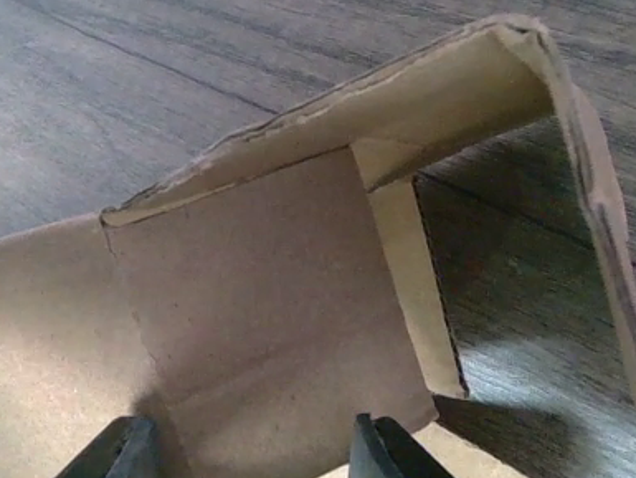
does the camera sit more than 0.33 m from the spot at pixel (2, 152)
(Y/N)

N

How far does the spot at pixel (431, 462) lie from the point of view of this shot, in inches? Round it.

3 in

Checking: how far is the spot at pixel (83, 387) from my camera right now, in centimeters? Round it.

10 cm

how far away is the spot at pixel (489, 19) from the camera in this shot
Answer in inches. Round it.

6 in

